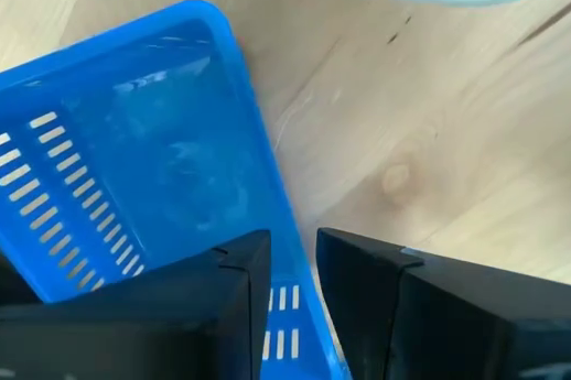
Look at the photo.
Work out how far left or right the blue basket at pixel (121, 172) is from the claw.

Roughly 78 mm to the left.

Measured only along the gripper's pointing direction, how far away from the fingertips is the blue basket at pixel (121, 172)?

About 73 mm.

